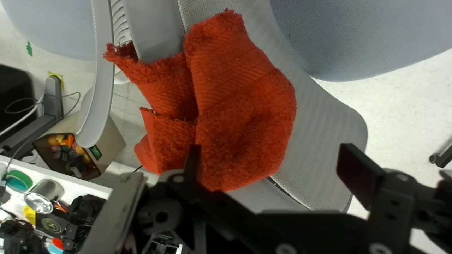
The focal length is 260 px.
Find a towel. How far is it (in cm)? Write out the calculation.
Position in the image: (243, 123)
Edge pixels: (186, 34), (237, 188)
Apparent size = sqrt((237 - 186)^2 + (188 - 34)^2) = 162 px
Actual size ≈ 14.7 cm
Distance = focal length * actual size / apparent size = 260 * 14.7 / 162 = 23.6 cm
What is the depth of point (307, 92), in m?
0.443
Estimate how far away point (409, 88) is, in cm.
112.0
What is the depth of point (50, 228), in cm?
93.0
